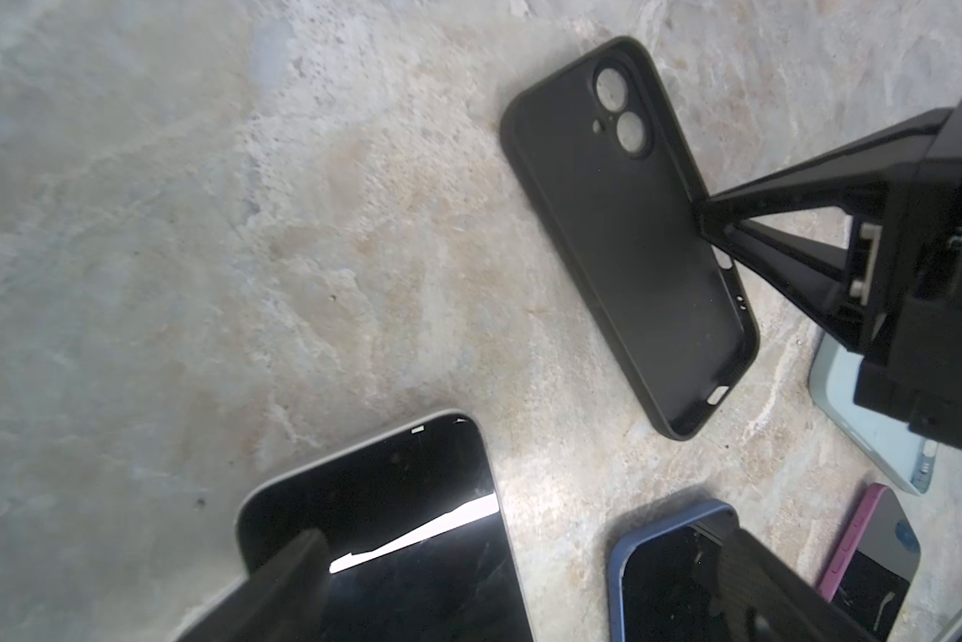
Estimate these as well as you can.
[INFO] the phone at x=393, y=491 left/right from fingers: Left: 3.8 centimeters.
[INFO] the phone at x=393, y=491 forward separation from the fingertips along the gripper's axis: 2.6 centimeters.
